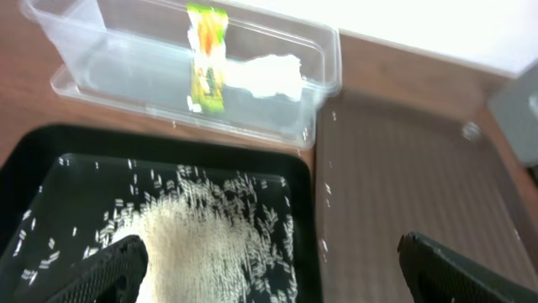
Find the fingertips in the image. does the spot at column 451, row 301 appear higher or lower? lower
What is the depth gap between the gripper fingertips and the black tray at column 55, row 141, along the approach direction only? around 0.171 meters
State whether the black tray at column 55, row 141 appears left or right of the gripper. left
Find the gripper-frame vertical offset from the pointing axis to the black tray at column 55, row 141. down: 0.035 meters
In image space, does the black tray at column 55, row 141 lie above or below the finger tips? above
